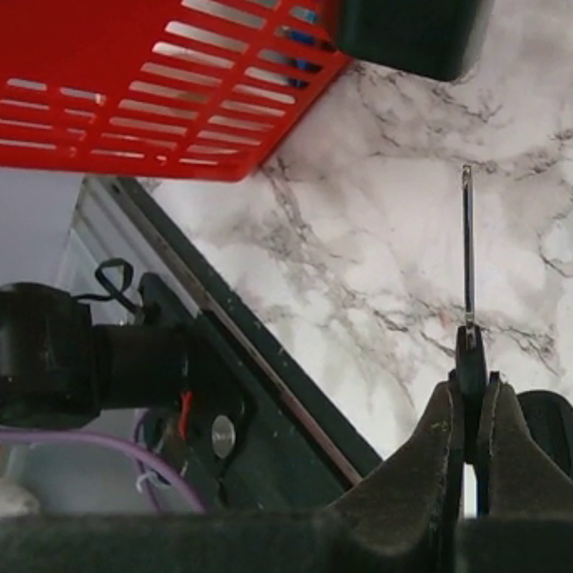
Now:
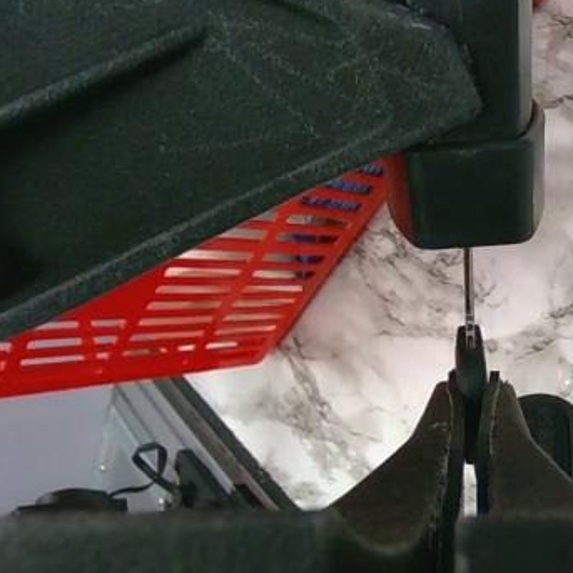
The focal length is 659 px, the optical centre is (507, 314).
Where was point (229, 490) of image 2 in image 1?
[196, 314]
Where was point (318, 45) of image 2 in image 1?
moved
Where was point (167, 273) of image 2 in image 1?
[156, 48]
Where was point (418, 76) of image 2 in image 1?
moved
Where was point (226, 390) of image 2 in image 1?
[200, 212]
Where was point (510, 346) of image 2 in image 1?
[510, 168]
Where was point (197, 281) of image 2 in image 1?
[186, 66]
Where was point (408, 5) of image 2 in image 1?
moved
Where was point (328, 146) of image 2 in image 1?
moved
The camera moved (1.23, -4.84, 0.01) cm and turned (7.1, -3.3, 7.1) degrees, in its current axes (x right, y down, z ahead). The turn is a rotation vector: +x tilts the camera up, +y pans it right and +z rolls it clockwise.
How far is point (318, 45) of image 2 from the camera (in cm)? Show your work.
Same point in image 1: it moved, so can't triangulate
Estimated depth ~ 8.4 cm
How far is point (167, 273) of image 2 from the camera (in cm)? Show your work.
Same point in image 1: (156, 48)
Lens distortion: small
With the camera's turn undone = (156, 48) rotated by (-7.1, 3.3, -7.1) degrees = (192, 184)
Parallax in y = 184 - 273 = -89 px
Pixels from centre = 184 - 314 = -130 px
Depth = (focal length * move down - pixels from centre * move ahead) / parallax = (659 * (-4.84) - (-130) * 0.01) / (-89) = (-3189.56 - (-1.3)) / (-89) = -3188.26 / (-89) = 35.8 cm
